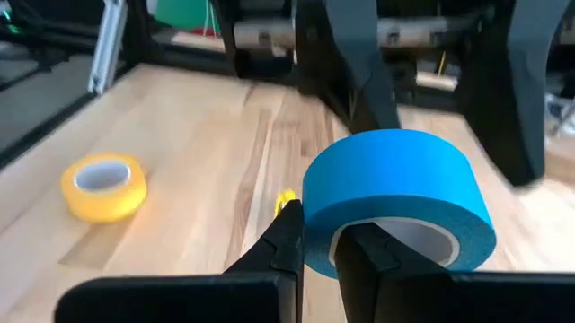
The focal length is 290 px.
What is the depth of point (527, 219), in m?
0.32
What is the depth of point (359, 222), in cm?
8.3
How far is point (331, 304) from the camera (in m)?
0.21
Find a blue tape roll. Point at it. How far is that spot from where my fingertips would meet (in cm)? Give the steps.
Where the fingertips would meet: at (321, 211), depth ≈ 10.9 cm
Blue tape roll: at (392, 175), depth ≈ 7.8 cm
Ahead = object depth - fingertip depth = 7.8 - 10.9 = -3.1 cm
Right of the fingertips ≈ 1.6 cm
Down from the fingertips ≈ -1.5 cm
Distance = sqrt(ahead^2 + right^2 + down^2) = sqrt((-3.1)^2 + 1.6^2 + (-1.5)^2) = 3.8 cm
